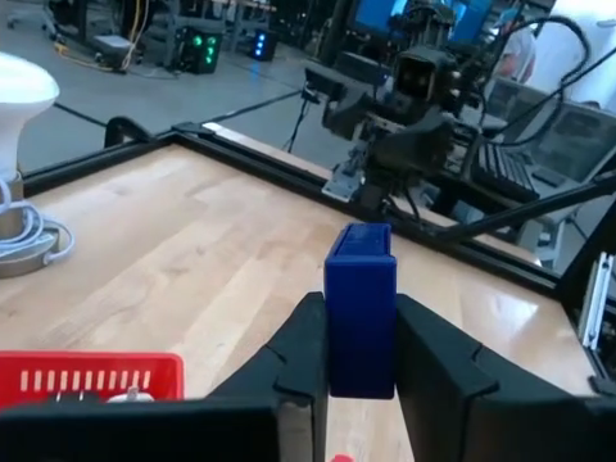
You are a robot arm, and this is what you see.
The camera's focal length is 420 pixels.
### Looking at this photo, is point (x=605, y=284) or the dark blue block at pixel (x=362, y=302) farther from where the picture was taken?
point (x=605, y=284)

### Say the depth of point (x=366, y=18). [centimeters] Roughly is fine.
106

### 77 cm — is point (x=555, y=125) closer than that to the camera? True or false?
false

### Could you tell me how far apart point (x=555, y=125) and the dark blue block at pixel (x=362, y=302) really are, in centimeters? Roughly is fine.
169

